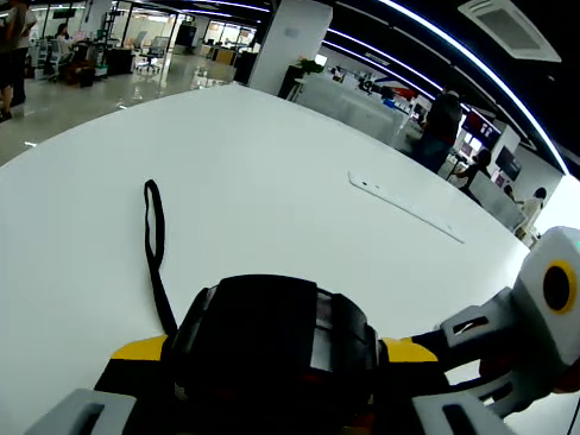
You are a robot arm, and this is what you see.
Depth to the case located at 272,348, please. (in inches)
around 2.6 in
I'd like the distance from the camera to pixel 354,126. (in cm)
around 99.1 cm
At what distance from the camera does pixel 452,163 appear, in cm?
around 309.0 cm
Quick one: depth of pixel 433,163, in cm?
around 258.3 cm
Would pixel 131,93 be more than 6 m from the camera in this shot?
nope
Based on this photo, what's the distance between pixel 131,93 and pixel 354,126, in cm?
around 315.0 cm
